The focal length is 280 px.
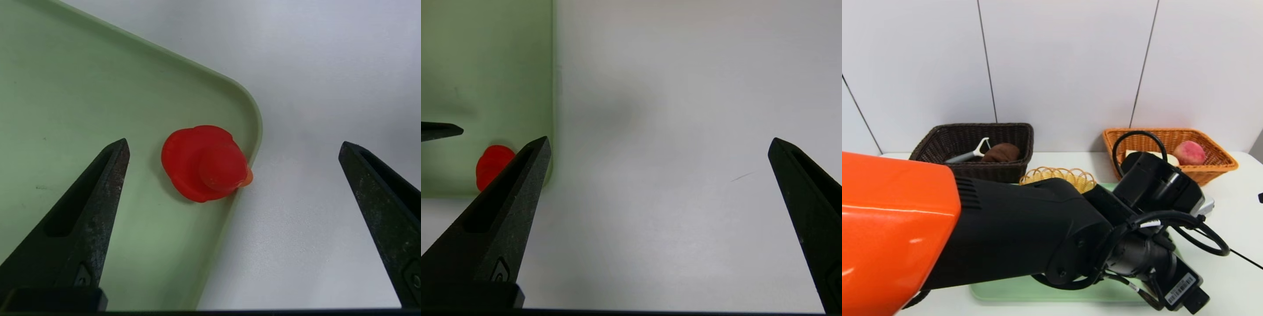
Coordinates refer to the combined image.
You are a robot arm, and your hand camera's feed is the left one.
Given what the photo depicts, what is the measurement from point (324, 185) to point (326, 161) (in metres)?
0.017

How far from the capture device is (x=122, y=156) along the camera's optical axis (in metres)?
0.111

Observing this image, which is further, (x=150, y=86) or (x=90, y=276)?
(x=150, y=86)

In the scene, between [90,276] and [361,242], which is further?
[361,242]

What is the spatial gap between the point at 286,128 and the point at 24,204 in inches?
6.90

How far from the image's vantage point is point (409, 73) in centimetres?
21.5

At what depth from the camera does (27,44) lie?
0.182m

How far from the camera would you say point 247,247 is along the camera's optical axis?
186 mm

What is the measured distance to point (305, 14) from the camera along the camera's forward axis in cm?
21.0

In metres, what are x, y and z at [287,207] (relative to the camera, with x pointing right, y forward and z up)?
(0.053, 0.192, -0.034)

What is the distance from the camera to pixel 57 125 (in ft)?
0.586

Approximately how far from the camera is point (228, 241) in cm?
18.5

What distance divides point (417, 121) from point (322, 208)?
0.103m

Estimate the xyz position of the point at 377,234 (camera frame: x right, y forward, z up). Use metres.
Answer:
(0.057, 0.094, -0.026)

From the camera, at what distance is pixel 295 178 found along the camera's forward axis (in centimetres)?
19.5

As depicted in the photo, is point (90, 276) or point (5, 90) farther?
point (5, 90)

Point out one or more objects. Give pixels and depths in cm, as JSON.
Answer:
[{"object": "green tray", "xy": [20, 87], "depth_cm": 17.9}, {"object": "small red toy", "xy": [206, 165], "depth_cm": 15.2}]

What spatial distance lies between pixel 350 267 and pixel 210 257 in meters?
0.099
